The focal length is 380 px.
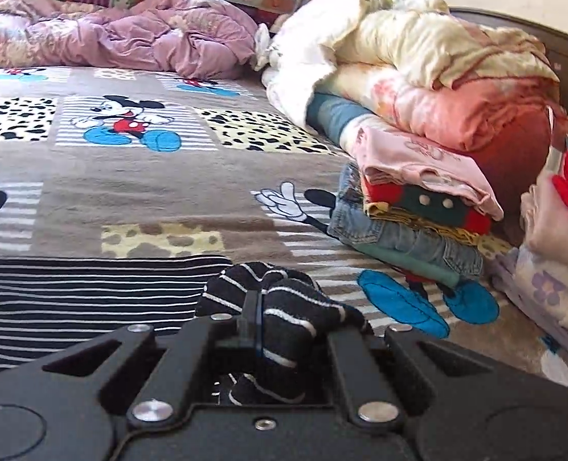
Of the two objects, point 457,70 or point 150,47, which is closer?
point 457,70

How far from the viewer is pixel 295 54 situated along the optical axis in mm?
1062

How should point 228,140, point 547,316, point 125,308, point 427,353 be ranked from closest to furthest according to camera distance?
1. point 427,353
2. point 125,308
3. point 547,316
4. point 228,140

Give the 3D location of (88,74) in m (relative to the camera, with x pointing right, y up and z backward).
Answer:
(-0.616, 0.492, -1.021)

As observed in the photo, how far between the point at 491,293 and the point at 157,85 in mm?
1033

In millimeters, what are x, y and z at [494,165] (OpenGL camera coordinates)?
(423, 125, -675)

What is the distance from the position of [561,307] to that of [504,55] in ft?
1.907

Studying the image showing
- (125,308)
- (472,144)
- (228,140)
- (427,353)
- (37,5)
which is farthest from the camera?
(37,5)

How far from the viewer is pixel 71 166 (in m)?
0.505

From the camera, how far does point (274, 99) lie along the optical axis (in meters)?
1.125

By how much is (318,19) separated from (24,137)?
882 mm

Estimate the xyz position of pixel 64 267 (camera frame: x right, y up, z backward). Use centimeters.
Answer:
(-21.1, -3.8, -32.4)

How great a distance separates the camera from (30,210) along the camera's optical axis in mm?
388

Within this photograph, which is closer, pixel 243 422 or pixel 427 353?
pixel 243 422

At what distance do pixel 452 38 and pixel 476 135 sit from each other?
223 millimetres

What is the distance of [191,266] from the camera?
15.36 inches

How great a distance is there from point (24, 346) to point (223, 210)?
32.8 centimetres

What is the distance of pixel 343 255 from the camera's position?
0.507 metres

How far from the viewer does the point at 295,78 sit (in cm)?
102.7

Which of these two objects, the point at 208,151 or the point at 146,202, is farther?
the point at 208,151

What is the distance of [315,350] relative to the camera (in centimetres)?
9.9

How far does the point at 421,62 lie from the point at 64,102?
2.618 ft

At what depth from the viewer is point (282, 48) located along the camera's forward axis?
1.172 metres
